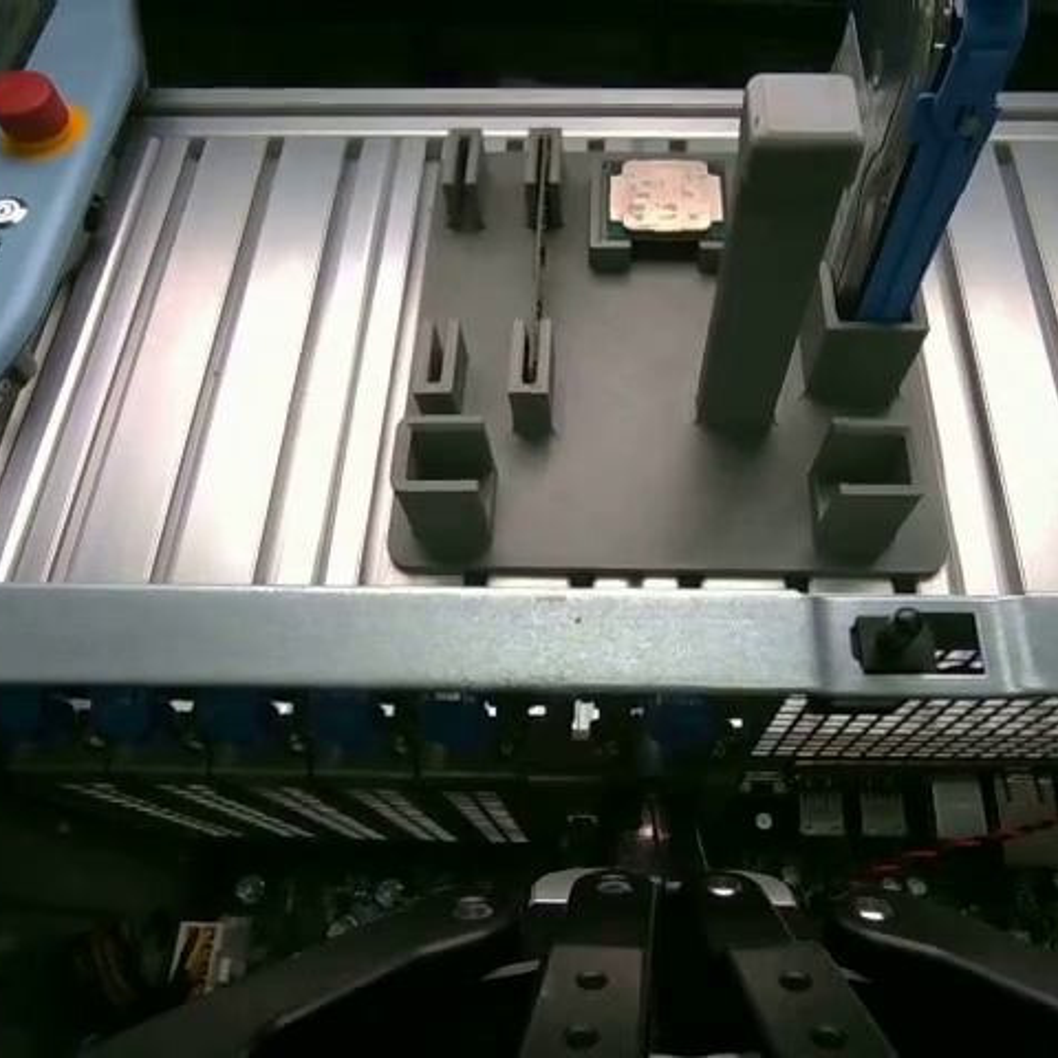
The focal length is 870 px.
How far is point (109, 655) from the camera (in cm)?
13.3
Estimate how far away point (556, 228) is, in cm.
39.5
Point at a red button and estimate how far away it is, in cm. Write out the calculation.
Pixel: (25, 104)
Opposite edges: (0, 75), (53, 137)
Apparent size = √((53 − 0)² + (137 − 75)²) = 82 px
True size ≈ 3.6 cm
Distance from the camera = focal length × true size / apparent size = 870 × 3.6 / 82 = 38.2 cm
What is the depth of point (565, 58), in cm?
137.8
